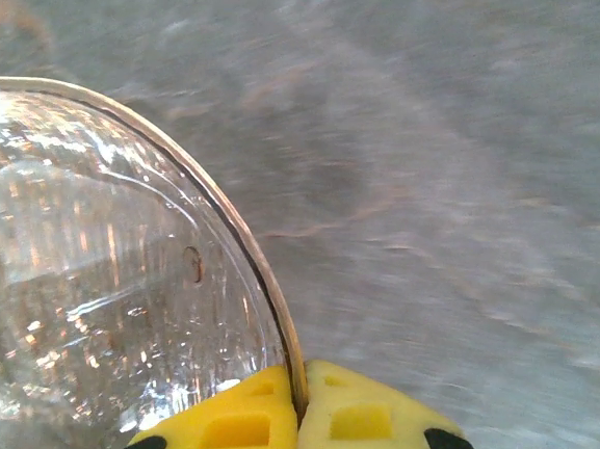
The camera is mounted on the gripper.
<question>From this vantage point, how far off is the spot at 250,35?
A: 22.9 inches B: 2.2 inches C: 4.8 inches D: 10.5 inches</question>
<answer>C</answer>
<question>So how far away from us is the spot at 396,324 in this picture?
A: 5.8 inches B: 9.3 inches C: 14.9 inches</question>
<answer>A</answer>
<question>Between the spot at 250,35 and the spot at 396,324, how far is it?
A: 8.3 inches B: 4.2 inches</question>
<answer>B</answer>
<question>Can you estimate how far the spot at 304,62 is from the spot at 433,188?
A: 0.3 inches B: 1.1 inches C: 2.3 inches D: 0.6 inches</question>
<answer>C</answer>
